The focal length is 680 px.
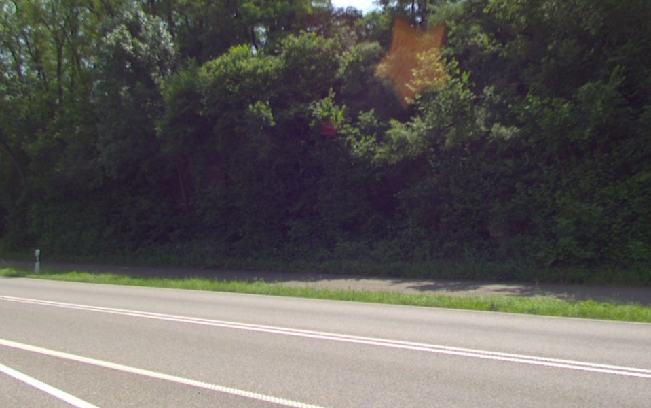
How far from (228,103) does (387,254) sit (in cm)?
861

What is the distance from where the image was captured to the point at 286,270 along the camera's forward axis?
2567 centimetres

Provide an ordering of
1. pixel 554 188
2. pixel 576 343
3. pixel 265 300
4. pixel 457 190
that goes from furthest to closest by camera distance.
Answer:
pixel 457 190 → pixel 554 188 → pixel 265 300 → pixel 576 343

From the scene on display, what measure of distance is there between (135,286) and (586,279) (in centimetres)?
1266

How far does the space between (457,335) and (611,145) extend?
15.1 meters

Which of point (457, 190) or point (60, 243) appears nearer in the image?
point (457, 190)

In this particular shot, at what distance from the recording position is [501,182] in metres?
21.0

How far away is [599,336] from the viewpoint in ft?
29.0

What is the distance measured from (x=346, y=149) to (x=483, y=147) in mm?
5374

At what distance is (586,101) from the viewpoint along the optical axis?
1884cm

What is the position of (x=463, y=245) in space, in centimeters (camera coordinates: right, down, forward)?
(446, 133, 2203)

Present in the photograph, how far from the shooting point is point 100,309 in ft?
43.7

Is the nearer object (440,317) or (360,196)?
(440,317)

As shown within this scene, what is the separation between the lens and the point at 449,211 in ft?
72.2

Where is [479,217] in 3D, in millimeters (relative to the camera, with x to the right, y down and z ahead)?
(4870, 422, 21484)

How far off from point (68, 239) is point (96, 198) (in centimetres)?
362

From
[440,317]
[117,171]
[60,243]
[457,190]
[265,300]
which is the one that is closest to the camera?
[440,317]

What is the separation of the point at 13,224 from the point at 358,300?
38704 millimetres

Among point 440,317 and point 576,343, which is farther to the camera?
point 440,317

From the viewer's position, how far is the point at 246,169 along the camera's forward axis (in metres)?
28.0

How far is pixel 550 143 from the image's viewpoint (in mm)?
20456

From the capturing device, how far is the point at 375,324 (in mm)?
10528

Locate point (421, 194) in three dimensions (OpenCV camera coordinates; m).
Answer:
(3.23, -0.29, 23.04)
